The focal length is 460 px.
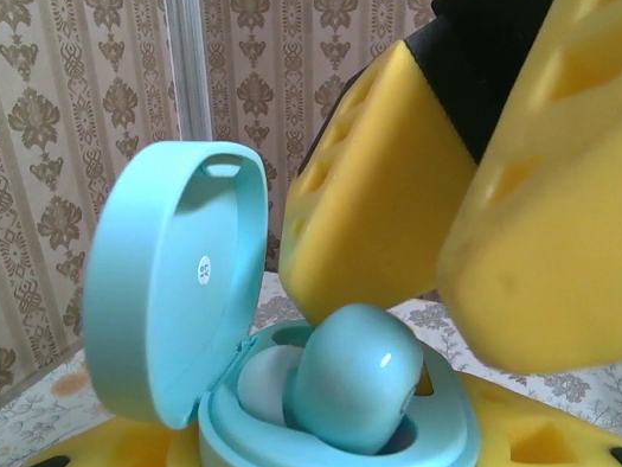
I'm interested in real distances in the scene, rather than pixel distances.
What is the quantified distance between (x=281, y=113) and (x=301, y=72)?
75 mm

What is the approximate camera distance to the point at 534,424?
2.56 inches

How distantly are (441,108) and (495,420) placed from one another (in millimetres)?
69

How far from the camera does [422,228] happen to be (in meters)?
0.10

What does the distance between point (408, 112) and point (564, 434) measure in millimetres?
68

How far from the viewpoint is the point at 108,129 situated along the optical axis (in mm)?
669

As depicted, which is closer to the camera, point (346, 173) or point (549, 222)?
point (549, 222)

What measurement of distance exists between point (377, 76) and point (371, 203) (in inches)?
1.22

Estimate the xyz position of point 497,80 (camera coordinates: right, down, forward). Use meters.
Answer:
(0.046, -0.038, 0.111)

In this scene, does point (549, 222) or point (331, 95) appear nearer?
point (549, 222)

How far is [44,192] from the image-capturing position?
1.935ft

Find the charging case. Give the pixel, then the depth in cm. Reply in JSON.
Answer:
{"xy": [449, 450], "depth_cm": 5.3}

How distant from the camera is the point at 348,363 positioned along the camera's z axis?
0.176 ft

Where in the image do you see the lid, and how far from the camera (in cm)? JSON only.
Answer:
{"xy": [178, 279], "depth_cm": 6.1}

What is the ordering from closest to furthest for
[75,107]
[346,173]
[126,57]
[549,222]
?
[549,222]
[346,173]
[75,107]
[126,57]

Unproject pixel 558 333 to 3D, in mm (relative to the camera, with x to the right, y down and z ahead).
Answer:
(25, 10, 45)

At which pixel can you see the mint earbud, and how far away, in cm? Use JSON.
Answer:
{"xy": [356, 376], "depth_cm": 5.3}

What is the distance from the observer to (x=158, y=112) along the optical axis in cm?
76.0

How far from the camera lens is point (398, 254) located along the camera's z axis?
0.310ft

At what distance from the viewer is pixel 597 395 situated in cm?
52.2
